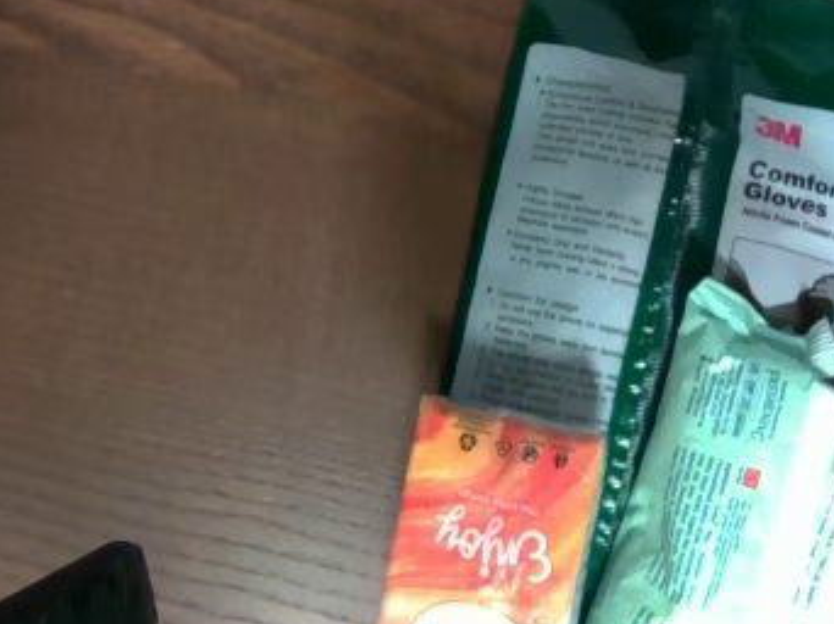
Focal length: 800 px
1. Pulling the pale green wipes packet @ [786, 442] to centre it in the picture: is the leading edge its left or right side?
left
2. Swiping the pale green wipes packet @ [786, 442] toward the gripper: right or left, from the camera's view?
left
